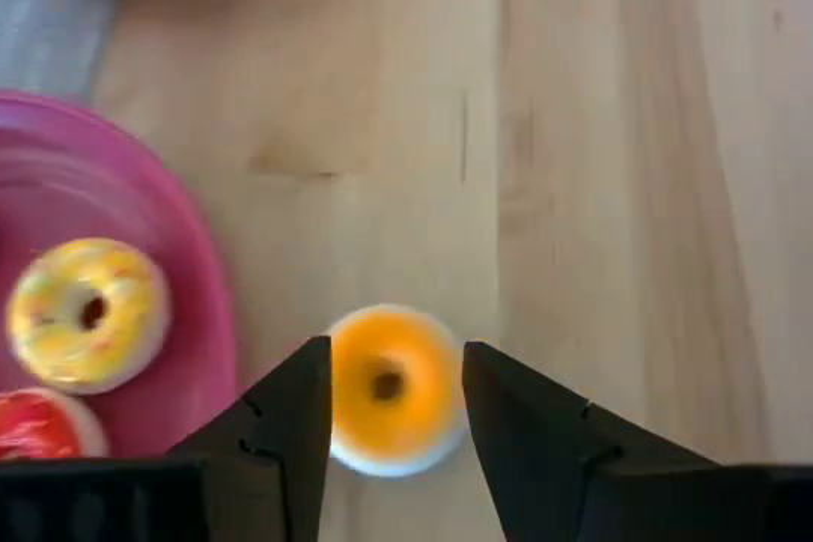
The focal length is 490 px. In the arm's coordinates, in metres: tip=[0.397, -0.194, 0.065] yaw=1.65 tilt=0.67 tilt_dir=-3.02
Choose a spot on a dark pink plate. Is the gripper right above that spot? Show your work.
Dark pink plate: pixel (62, 181)
Where the gripper would land: (394, 390)
Error right in the image ≈ -0.132 m
Error up in the image ≈ 0.081 m
Image right, in the arm's axes = (cos(yaw), sin(yaw)) = (cos(1.65), sin(1.65)) = (-0.079, 0.997)
Image up, in the arm's axes = (-sin(yaw), cos(yaw)) = (-0.997, -0.079)
Move = error right * image right + error up * image up = -0.132 * (-0.079, 0.997) + 0.081 * (-0.997, -0.079) = (-0.070, -0.138) m
Target = tip + move = (0.397, -0.194) + (-0.070, -0.138) = (0.327, -0.332) m
Length of the move = sqrt((-0.070)^2 + (-0.138)^2) = 0.155 m
Lined up (within 0.02 m)? 0.155 >= 0.02, so no
